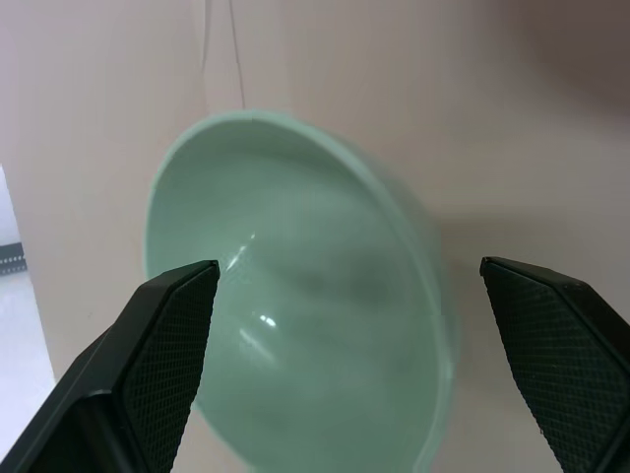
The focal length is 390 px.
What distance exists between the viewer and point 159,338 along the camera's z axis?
6.6 centimetres

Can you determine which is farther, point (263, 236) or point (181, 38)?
point (181, 38)

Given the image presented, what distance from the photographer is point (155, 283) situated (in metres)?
0.079

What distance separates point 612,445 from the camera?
6.2cm

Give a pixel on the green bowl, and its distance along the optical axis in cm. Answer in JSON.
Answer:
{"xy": [296, 295], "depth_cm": 17.1}

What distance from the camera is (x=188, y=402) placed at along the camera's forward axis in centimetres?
7.8

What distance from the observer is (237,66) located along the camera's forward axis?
0.209 m

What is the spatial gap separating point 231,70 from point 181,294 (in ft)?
0.564

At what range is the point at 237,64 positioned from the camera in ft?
0.684

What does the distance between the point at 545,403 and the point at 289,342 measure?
0.370ft

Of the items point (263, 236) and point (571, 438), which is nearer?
point (571, 438)

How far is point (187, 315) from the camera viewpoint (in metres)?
0.079

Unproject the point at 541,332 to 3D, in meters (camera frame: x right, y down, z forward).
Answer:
(0.045, 0.019, 0.077)

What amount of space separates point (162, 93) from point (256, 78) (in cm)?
9.2

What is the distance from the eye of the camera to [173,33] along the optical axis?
0.237m

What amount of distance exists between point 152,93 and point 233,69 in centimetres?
8.7

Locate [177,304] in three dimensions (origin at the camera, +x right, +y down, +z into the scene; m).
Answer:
(-0.026, 0.013, 0.074)

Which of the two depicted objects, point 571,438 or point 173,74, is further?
point 173,74
